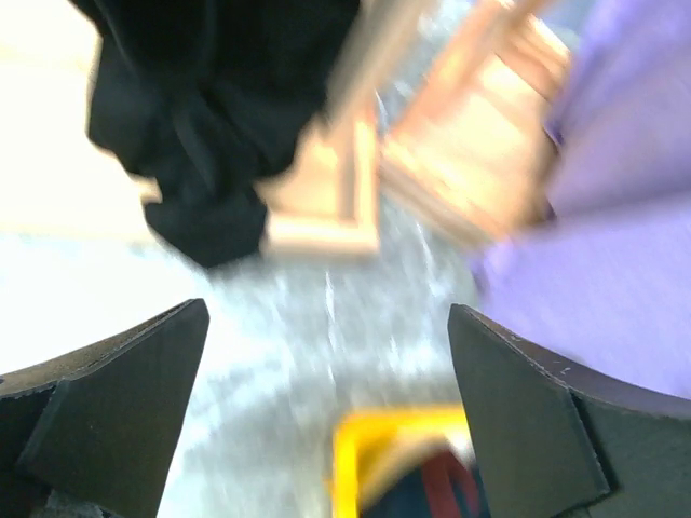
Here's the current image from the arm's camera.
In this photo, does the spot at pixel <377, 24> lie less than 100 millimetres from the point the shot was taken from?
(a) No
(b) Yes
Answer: a
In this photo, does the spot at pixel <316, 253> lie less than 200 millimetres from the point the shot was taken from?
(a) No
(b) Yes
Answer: a
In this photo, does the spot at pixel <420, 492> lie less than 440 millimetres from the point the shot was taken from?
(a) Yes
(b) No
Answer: a
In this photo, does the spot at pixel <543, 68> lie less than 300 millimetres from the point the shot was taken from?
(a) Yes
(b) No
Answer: b
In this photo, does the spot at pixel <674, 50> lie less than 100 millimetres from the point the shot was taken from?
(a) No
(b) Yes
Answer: a
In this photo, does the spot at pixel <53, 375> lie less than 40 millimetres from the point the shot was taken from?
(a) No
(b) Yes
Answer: a
